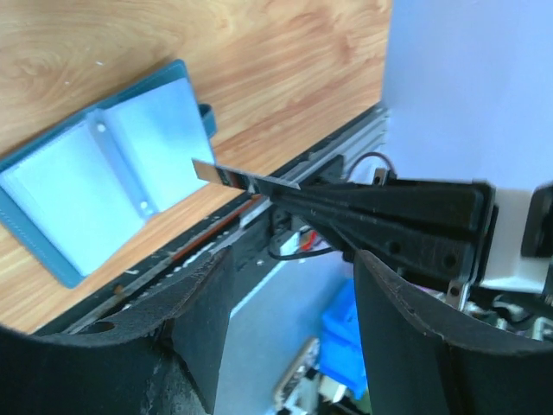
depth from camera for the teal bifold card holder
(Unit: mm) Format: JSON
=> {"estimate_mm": 241}
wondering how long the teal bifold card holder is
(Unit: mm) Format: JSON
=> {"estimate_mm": 160}
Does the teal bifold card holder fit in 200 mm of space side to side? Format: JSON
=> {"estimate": true}
